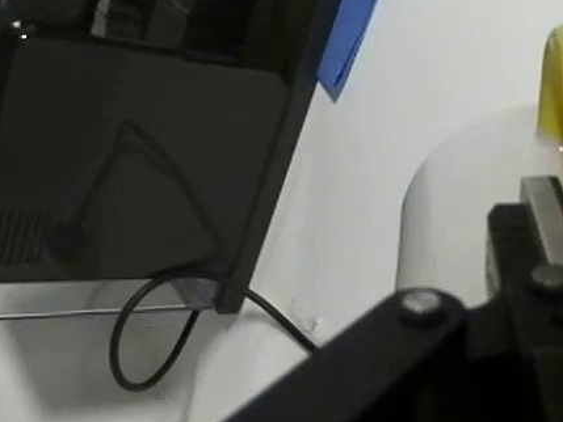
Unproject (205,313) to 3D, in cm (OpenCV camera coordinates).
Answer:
(-6.6, 9.2, 85.4)

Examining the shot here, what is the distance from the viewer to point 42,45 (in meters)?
0.599

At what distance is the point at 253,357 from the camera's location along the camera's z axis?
30.79 inches

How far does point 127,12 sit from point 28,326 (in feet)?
1.104

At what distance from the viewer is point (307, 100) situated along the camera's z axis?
0.723m

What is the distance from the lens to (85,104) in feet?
2.083

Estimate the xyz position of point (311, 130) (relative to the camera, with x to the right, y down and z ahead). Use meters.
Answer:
(0.025, -0.065, 0.724)

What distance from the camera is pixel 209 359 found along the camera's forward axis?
84.5cm

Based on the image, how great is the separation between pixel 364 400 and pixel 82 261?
60.9cm

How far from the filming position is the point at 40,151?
0.635 m

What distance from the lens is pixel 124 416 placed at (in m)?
0.876

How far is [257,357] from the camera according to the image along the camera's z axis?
0.778 m

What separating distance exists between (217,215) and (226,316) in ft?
0.399

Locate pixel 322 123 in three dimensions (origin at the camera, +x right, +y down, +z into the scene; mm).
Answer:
(33, -69, 711)

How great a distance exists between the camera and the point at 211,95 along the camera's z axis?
0.680 m

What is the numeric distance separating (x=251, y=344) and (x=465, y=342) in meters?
0.675

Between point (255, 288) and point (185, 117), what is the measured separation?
17.6cm
